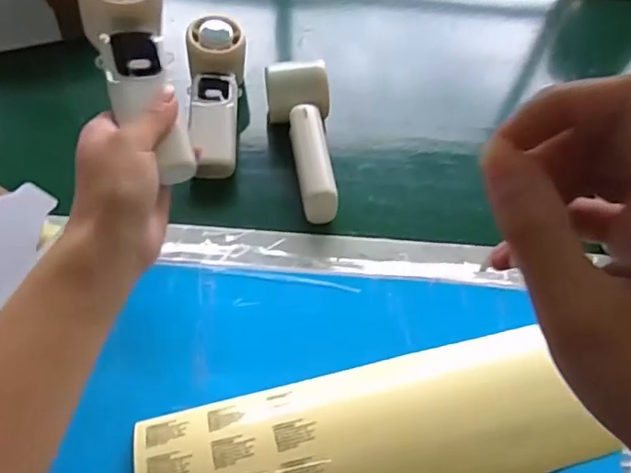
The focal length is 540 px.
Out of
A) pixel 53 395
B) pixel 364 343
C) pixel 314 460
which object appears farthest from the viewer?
pixel 364 343

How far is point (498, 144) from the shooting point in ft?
0.558

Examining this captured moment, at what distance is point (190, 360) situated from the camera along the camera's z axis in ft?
1.200

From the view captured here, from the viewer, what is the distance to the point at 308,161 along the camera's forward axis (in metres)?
0.449

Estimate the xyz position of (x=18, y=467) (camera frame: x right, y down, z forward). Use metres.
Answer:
(-0.142, 0.111, 0.257)

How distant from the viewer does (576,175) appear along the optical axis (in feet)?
0.608

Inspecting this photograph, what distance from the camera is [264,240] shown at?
43.8cm

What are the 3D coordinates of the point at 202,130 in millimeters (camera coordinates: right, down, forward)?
(-100, -94, 477)

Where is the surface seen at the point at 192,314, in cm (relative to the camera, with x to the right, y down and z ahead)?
(-8.7, 5.5, 38.2)

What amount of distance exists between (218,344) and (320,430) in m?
0.098

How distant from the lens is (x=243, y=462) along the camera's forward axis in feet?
1.023

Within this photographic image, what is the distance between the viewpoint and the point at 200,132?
1.562ft

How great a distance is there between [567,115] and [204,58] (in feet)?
1.327

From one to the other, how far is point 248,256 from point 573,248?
0.296 meters

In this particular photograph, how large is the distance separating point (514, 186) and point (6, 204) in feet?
1.197

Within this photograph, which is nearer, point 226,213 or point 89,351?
point 89,351

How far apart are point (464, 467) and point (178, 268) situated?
0.235 meters

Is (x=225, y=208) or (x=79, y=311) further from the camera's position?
(x=225, y=208)

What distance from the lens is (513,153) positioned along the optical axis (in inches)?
6.60

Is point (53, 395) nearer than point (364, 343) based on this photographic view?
Yes

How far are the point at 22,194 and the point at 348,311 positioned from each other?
0.258m

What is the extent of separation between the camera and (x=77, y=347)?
0.276m

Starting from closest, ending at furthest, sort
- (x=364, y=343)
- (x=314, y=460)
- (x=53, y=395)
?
1. (x=53, y=395)
2. (x=314, y=460)
3. (x=364, y=343)
